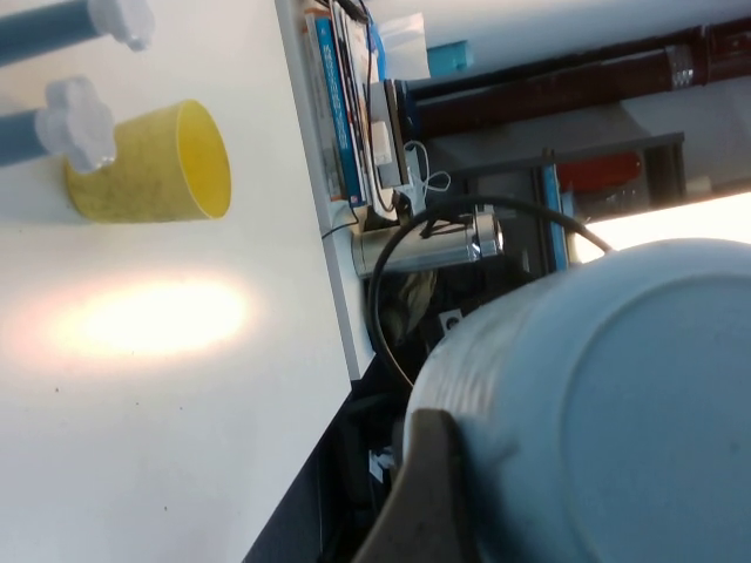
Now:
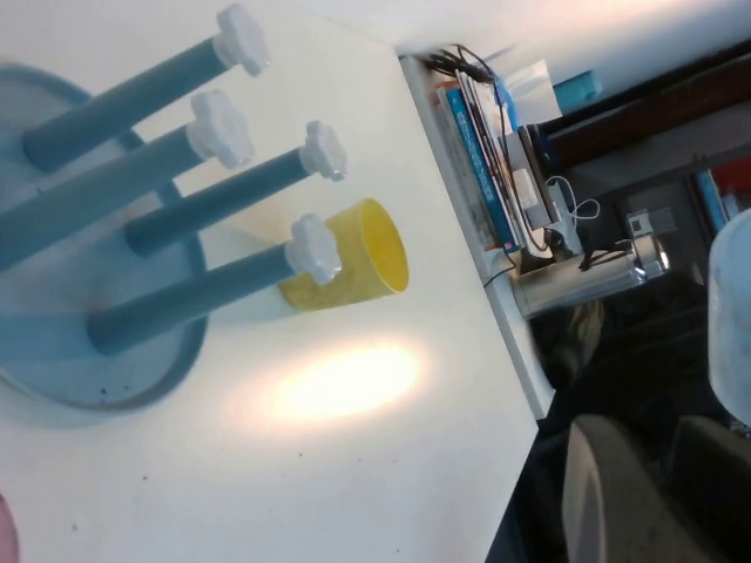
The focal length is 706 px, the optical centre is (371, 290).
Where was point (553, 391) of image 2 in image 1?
[373, 353]
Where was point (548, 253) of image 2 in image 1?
[393, 215]
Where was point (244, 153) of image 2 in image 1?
out of view
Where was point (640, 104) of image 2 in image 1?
[504, 90]
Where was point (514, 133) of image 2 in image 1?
[380, 83]
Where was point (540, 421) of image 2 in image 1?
[354, 382]
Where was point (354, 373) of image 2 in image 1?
[151, 304]
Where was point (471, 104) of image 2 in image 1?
[339, 40]
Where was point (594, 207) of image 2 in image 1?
[445, 180]
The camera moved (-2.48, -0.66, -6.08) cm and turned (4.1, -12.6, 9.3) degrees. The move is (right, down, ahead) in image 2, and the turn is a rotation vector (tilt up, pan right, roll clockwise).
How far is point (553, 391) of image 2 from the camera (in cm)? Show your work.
Match in image 1: (373, 353)
Lens distortion: small
Corrected for the turn = (373, 353) rotated by (-4.1, 12.6, -9.3) degrees = (546, 393)
Disparity in x = 546 - 553 = -7 px, too small to triangulate
Depth ≈ 128.9 cm
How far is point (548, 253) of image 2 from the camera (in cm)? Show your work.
Match in image 1: (393, 215)
Lens distortion: small
Corrected for the turn = (393, 215) rotated by (-4.1, 12.6, -9.3) degrees = (542, 249)
Disparity in x = 542 - 548 = -6 px, too small to triangulate
Depth ≈ 140.5 cm
